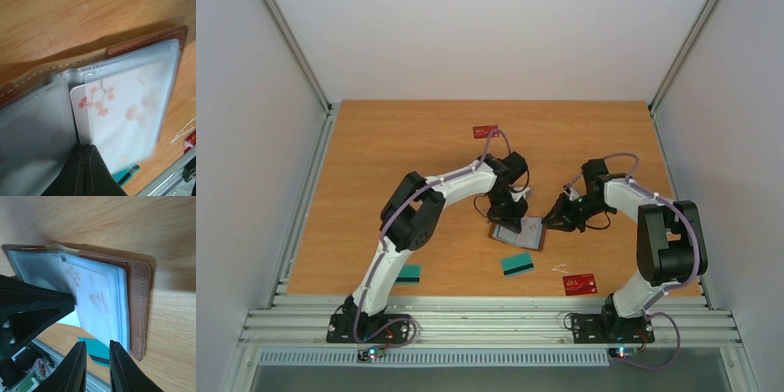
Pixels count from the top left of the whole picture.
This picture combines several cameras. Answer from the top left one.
**Question:** What's the range from the camera to the holder at column 140, row 42 (inches)? Tell me briefly.
**Answer:** 3.4 inches, roughly.

**Question:** Tell me the distance between the holder at column 140, row 42 and pixel column 159, row 60. (in inches) Tell me briefly.
**Answer:** Approximately 0.6 inches.

**Question:** Could you estimate how far pixel column 170, row 76 is from the camera (inches)? Tell me briefly.
**Answer:** About 3.9 inches.

**Question:** Give the depth of pixel column 43, row 92 relative to the camera. (in inches) Tell me briefly.
**Answer:** Depth: 2.4 inches.

**Question:** Pixel column 149, row 177 farther than pixel column 21, row 96 by (inches)? Tell me briefly.
**Answer:** Just about 6.4 inches.

**Question:** How far away from the viewer does pixel column 180, row 38 sit (inches)? Tell me briefly.
**Answer:** Looks like 4.1 inches.

**Question:** How much distance lies between pixel column 43, row 92 and pixel column 149, row 177, point to point (inches)? Tell me briefly.
**Answer:** Just about 8.6 inches.

